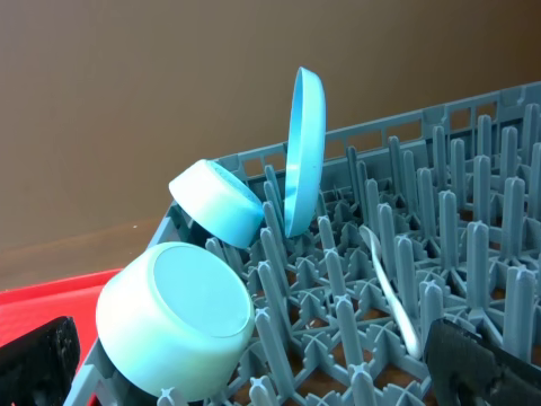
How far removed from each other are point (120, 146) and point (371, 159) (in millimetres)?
401

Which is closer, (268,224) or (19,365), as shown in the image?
(19,365)

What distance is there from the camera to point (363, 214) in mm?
459

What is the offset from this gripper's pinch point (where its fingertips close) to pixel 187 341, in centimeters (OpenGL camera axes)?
(-4.6, -5.1, -12.9)

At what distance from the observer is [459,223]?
39.9 cm

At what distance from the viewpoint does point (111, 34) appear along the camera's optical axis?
1.716 ft

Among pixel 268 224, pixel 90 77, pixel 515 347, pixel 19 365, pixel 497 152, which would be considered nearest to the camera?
pixel 19 365

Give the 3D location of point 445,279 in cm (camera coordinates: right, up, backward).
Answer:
(15.7, -6.8, -33.5)

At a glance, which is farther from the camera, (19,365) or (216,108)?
(216,108)

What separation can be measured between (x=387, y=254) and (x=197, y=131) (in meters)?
0.38

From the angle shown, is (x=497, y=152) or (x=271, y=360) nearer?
(x=271, y=360)

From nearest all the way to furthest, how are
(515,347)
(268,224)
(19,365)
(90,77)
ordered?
(19,365) → (515,347) → (268,224) → (90,77)

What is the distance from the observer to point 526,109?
472 mm

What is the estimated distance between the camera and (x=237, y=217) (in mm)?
385

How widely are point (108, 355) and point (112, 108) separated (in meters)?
0.45

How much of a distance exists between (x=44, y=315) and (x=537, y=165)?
1.904ft

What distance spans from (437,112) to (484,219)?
0.17 metres

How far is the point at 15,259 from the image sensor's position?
2.109 ft

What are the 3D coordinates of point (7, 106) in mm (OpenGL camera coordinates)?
(-424, 155, -563)

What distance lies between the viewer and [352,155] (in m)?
0.47

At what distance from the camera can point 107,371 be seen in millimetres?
228

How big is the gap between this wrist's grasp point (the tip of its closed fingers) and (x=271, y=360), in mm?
176

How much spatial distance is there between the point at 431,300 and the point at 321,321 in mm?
124

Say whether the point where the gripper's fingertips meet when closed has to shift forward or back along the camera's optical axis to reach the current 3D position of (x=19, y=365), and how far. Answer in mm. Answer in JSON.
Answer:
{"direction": "back", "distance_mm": 26}

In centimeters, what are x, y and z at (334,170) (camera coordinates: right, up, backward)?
(8.8, 4.5, -51.5)

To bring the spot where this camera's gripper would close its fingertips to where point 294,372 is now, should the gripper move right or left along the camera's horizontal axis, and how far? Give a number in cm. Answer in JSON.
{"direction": "right", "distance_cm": 2.4}

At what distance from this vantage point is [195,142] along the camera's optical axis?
1.965 ft
